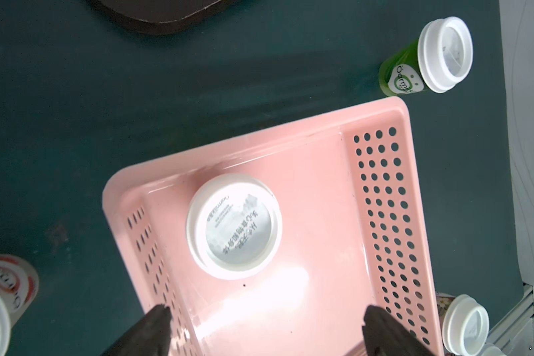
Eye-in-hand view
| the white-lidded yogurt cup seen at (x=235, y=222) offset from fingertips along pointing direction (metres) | 0.070 |
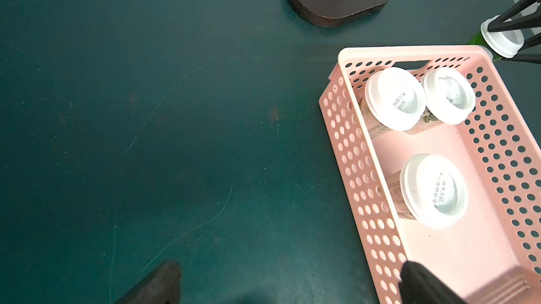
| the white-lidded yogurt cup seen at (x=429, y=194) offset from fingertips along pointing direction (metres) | 0.126 |
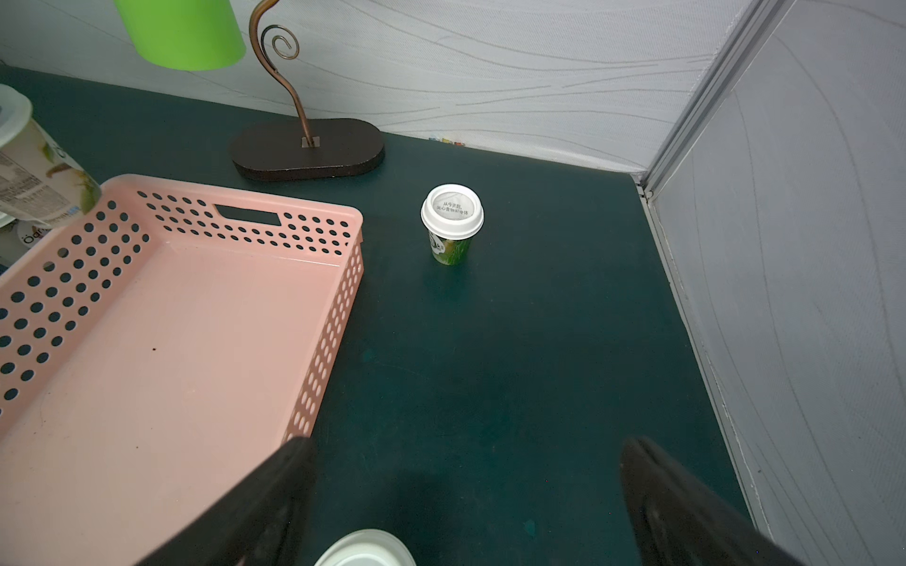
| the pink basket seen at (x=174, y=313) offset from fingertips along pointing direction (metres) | 0.218 |
